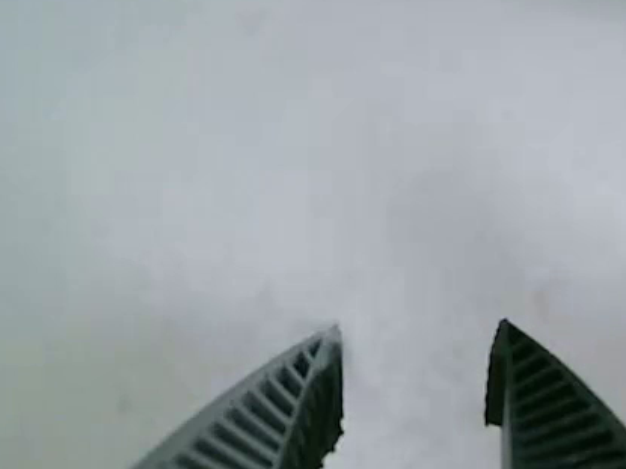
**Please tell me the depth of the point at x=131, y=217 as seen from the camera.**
Roughly 9.8 inches from the viewpoint.

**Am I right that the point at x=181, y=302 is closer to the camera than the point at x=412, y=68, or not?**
Yes

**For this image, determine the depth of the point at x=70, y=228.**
Close to 9.7 inches.

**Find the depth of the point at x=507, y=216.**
It's roughly 9.9 inches from the lens.

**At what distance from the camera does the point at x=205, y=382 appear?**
8.6 inches or so.

